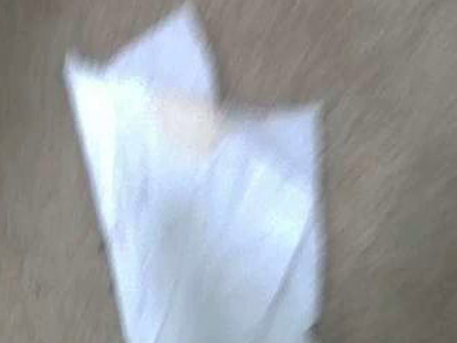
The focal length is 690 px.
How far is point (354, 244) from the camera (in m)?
0.231
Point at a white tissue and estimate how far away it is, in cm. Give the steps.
Location: (205, 192)
Opposite edges: (115, 289), (318, 266)
Size in pixels = √((318 − 115)² + (289 − 266)²) = 204 px
Physical size ≈ 6.9 cm
Depth = focal length × physical size ÷ size in pixels = 690 × 6.9 ÷ 204 = 23.3 cm
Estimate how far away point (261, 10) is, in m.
0.247
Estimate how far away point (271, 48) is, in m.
0.245
